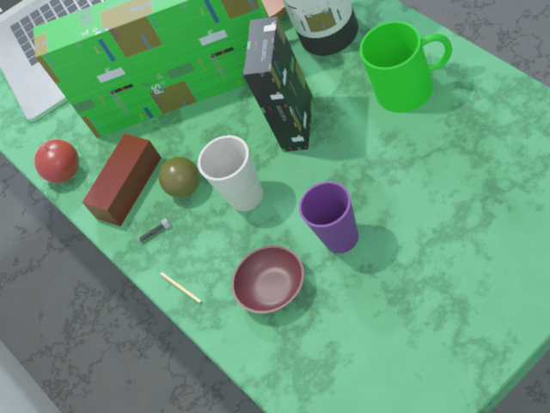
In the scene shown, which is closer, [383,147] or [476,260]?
[476,260]

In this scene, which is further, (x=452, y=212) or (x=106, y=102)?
(x=106, y=102)

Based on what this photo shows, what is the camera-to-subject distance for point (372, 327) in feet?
4.15

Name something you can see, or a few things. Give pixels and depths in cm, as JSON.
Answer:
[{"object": "box", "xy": [278, 83], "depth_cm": 132.5}, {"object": "mug", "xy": [406, 77], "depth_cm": 136.2}]

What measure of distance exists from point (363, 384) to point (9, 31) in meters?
0.89

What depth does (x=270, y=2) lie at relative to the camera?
159.8 centimetres

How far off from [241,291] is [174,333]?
0.88 m

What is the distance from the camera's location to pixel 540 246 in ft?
4.12

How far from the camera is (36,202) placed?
2490 mm

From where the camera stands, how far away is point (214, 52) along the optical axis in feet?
4.81

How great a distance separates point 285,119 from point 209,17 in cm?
17.5

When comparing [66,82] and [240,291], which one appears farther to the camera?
[66,82]

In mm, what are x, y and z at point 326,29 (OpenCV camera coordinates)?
(72, -245, 1469)

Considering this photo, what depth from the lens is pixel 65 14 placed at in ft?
5.61

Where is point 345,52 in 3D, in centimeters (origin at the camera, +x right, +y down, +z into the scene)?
(10.1, -21.9, 150.5)

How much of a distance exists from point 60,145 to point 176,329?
77.2cm

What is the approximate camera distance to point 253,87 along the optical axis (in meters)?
1.33

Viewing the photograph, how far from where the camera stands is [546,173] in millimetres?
1305
